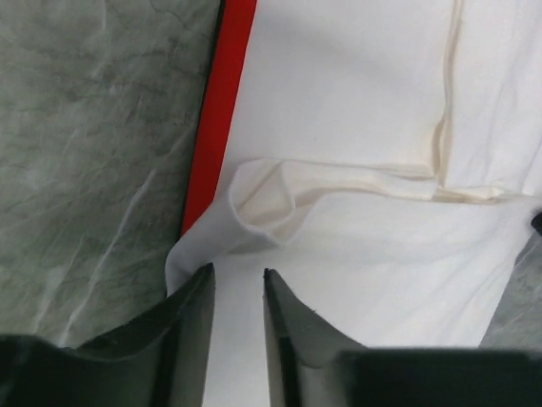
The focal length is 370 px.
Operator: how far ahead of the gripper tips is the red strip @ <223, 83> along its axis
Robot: 1.6 in
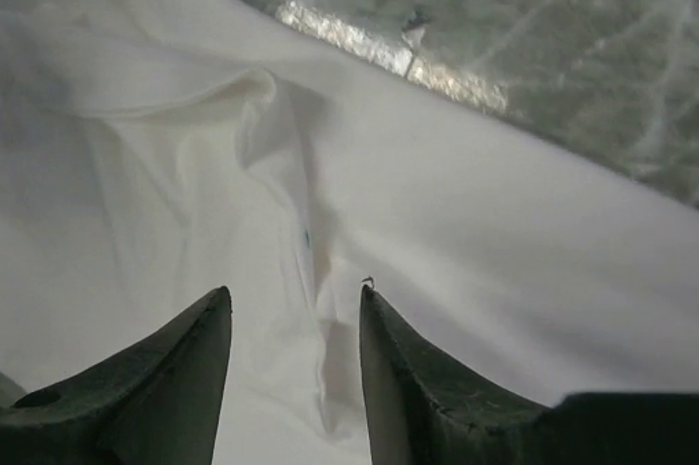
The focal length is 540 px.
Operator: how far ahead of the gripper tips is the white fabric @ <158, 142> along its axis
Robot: 4.8 in
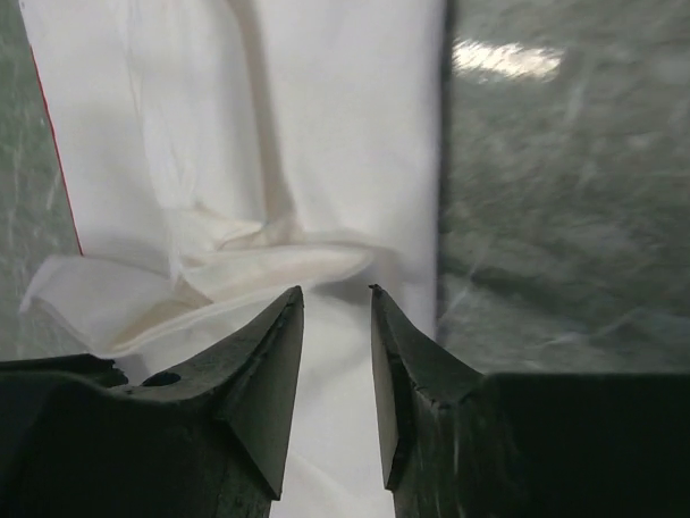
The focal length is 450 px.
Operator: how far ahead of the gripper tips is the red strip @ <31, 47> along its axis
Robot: 7.3 in
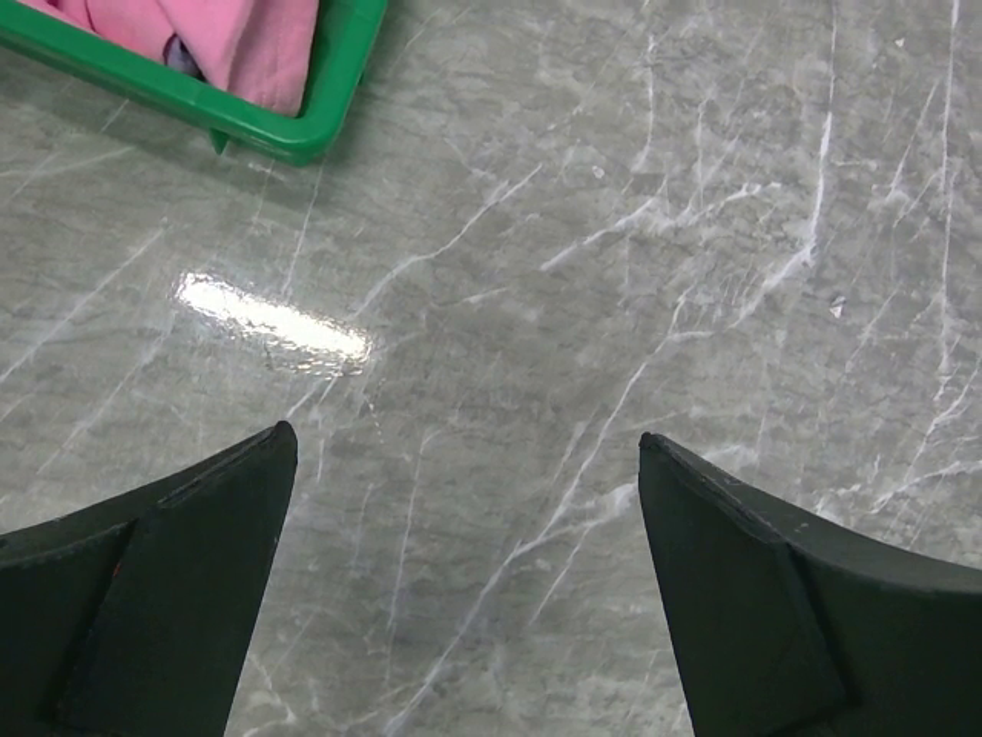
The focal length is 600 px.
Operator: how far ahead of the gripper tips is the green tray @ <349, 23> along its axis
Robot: 7.1 in
